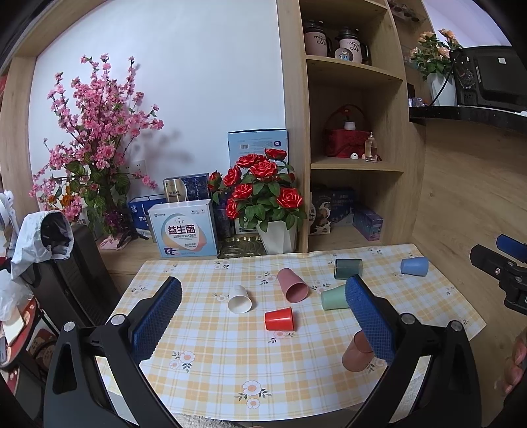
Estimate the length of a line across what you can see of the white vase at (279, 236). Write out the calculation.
Real span ~ 13.4 cm
Edges: (261, 238), (296, 236)
Apparent span = sqrt((296 - 261)**2 + (238 - 236)**2) = 35 px
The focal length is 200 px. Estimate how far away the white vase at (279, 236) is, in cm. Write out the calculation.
Depth = focal length * real span / apparent span = 200 * 13.4 / 35 = 76.6 cm
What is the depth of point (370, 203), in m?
0.949
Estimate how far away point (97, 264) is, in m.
0.675
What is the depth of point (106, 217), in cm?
90.2
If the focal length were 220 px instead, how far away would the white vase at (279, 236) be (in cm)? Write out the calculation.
Depth = focal length * real span / apparent span = 220 * 13.4 / 35 = 84.2 cm
